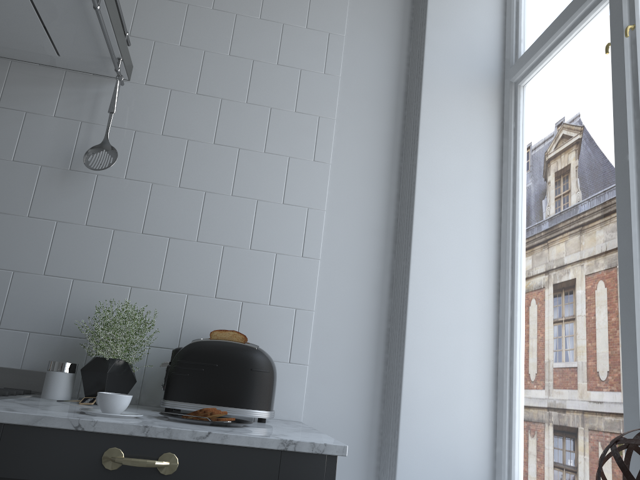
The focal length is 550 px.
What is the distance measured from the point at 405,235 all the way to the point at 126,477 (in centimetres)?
111

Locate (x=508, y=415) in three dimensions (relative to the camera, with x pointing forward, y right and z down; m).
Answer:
(1.63, 0.55, 0.51)

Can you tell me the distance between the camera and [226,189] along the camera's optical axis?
1786 mm

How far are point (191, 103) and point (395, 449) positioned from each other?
126 centimetres

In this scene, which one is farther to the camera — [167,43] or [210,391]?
[167,43]

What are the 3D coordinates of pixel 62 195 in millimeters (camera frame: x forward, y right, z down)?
(1692, -787, -135)

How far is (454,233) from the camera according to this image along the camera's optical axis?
1791 millimetres

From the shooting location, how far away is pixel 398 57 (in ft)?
6.63

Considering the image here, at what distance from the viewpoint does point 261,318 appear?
5.59 ft

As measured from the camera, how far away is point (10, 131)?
1713 mm

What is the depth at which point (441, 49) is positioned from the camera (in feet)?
6.41

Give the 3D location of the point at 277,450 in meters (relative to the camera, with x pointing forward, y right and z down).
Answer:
(1.04, -0.08, 0.39)

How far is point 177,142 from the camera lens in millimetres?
1796

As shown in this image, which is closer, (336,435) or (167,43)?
(336,435)

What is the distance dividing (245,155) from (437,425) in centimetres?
103

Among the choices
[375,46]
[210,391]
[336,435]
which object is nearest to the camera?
[210,391]

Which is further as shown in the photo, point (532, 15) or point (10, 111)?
point (532, 15)

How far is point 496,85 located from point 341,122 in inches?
22.3

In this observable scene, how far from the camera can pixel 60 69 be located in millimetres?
1789

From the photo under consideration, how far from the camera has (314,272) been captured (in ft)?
5.80

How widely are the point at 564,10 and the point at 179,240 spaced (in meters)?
1.34

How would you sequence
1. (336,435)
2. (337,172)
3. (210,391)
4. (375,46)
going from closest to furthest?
1. (210,391)
2. (336,435)
3. (337,172)
4. (375,46)

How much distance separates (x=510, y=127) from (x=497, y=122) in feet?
0.20
